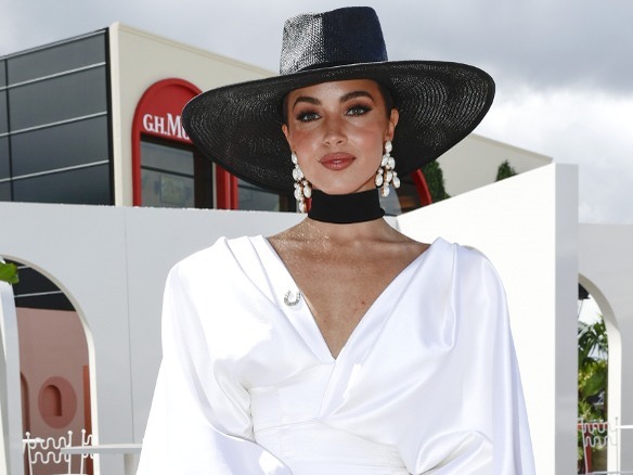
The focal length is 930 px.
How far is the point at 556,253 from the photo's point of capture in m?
6.66

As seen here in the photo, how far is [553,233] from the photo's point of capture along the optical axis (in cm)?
668

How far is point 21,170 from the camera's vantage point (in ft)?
53.3

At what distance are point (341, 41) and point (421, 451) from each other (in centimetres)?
91

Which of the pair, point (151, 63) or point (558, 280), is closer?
point (558, 280)

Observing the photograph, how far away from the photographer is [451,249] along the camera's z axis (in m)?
2.11

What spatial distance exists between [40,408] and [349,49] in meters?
14.9

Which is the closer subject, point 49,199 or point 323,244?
point 323,244

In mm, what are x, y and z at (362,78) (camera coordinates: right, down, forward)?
(105, -363, 2123)

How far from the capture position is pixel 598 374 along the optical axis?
15.5 m

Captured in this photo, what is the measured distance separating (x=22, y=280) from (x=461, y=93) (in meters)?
15.9

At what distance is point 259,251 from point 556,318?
16.4 ft

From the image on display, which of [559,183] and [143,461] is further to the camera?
[559,183]

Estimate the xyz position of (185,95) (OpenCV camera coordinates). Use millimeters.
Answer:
(-2113, -2290, 15118)

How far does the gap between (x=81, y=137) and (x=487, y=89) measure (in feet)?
44.2

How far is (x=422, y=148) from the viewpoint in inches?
100.0

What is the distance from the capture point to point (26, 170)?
16.2 m

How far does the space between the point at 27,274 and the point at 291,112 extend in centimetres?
1575

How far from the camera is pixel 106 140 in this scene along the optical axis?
48.0 feet

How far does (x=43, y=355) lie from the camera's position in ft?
52.8

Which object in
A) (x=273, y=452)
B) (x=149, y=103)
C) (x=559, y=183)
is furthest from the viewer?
(x=149, y=103)

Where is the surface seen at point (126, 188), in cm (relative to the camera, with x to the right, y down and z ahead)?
(-292, -76, 1437)

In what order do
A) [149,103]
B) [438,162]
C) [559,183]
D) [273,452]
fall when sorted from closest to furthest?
1. [273,452]
2. [559,183]
3. [149,103]
4. [438,162]
